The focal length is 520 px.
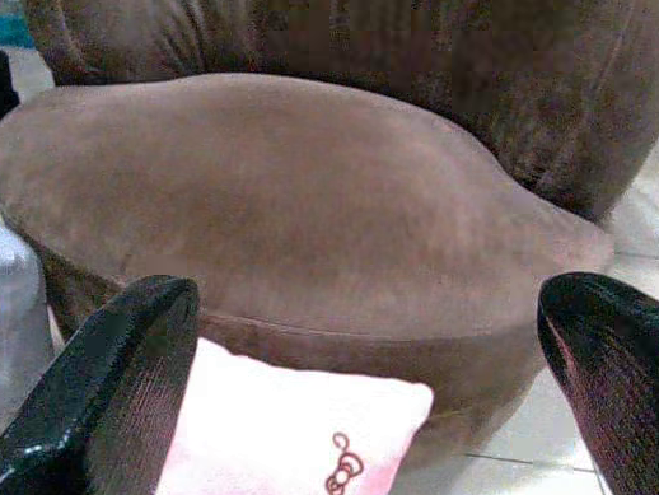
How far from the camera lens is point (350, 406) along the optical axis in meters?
0.409

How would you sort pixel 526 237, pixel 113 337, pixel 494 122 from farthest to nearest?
pixel 494 122 → pixel 526 237 → pixel 113 337

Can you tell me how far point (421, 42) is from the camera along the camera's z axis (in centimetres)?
76.9

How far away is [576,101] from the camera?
54.7cm

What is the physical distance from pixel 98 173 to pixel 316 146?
0.769 feet

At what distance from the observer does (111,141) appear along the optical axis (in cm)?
57.1

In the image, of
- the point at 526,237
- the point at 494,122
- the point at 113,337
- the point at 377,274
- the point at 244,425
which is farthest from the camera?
the point at 494,122

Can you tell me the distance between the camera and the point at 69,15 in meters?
0.711

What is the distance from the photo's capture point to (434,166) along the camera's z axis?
601 mm

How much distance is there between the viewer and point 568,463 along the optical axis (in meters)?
0.754

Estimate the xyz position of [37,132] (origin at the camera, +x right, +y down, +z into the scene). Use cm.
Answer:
(-35.0, -13.7, 61.3)

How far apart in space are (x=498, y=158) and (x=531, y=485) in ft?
1.505

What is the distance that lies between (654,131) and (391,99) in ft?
1.259

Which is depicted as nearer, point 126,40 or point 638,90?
point 638,90

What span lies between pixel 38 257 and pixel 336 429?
13.73 inches

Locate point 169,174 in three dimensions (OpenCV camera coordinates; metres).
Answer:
(-0.165, -0.074, 0.527)

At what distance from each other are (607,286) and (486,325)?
407 mm

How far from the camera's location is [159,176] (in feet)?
1.726

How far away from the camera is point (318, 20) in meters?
0.809

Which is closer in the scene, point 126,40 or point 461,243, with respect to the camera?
point 461,243

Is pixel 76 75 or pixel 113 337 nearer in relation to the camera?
pixel 113 337

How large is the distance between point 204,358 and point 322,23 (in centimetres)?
58.9

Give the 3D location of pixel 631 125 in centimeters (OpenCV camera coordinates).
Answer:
(30.7, -12.4, 52.3)
